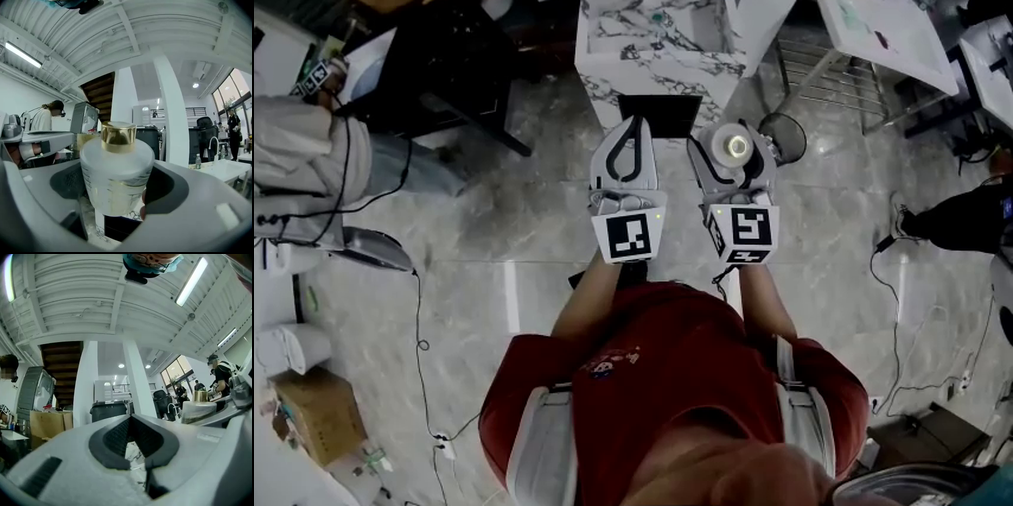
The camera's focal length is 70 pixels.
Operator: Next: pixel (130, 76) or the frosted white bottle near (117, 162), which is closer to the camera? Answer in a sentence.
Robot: The nearer to the camera, of pixel (130, 76) and the frosted white bottle near (117, 162), is the frosted white bottle near (117, 162).
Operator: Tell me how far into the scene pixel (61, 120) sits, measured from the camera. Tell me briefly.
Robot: The image puts pixel (61, 120) at a depth of 2.43 m.
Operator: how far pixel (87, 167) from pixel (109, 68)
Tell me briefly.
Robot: The 3D distance between pixel (87, 167) and pixel (109, 68) comes to 1.90 m.
